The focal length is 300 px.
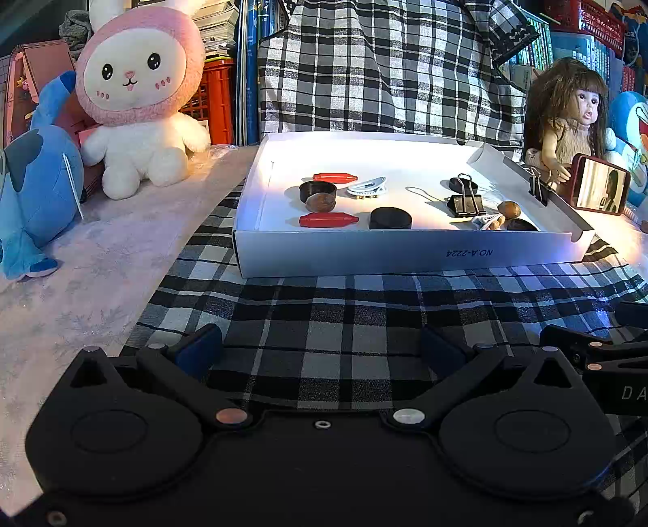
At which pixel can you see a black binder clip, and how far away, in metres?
(465, 203), 0.252 metres

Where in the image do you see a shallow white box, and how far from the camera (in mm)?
[404, 251], 184 mm

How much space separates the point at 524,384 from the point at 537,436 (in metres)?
0.022

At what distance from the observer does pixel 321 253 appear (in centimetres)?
18.1

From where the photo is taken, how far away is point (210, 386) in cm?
12.6

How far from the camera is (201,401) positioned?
0.208 ft

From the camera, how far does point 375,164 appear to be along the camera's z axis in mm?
347

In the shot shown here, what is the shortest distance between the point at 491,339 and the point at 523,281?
0.229 ft

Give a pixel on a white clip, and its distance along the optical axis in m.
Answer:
[366, 187], 0.280 m

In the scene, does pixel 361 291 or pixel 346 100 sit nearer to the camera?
pixel 361 291

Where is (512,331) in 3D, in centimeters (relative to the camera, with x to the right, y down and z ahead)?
(11.2, 4.6, 14.9)

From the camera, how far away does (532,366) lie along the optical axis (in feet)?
0.222

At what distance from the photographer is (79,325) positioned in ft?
0.483

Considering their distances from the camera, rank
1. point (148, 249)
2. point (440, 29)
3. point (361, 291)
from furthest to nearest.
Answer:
point (440, 29)
point (148, 249)
point (361, 291)

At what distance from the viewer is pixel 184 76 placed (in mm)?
274

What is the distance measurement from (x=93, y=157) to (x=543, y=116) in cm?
64.5

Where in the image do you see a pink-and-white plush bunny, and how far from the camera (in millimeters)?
[138,101], 259 millimeters

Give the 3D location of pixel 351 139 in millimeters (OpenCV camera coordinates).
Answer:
(37, -143, 356)

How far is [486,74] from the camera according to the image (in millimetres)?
352

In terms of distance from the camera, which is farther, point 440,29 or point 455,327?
point 440,29

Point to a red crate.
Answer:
(215, 101)

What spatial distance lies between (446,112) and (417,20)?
14.8cm
